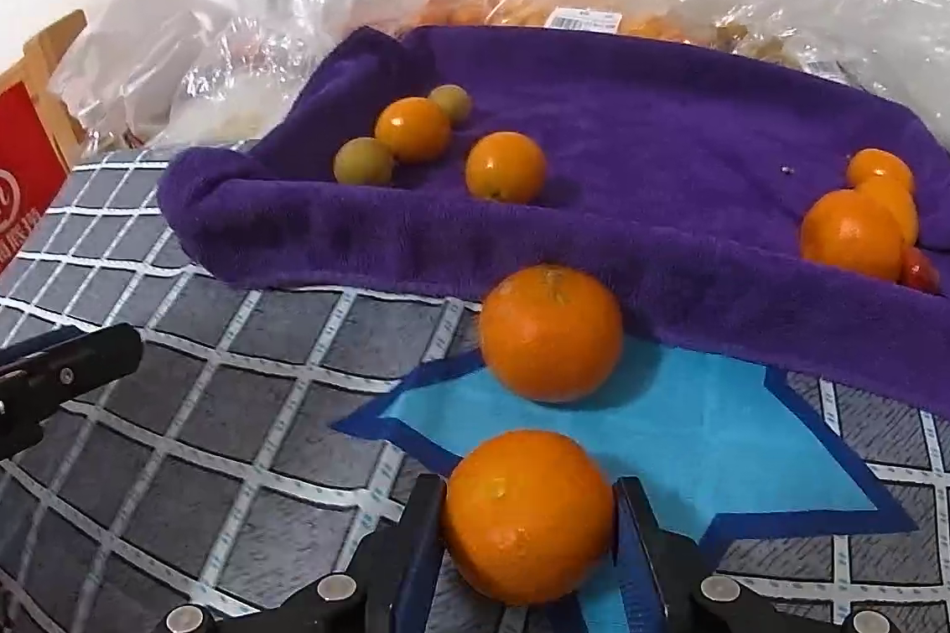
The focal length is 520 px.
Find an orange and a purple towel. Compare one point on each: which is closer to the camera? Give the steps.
Orange: at (528, 526), depth: about 9.8 cm
Purple towel: at (668, 140), depth: about 23.9 cm
Comparison: 9.8 < 23.9
Closer to the camera: orange
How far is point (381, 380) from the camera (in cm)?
15.4
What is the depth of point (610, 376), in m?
0.155
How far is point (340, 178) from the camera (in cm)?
19.9
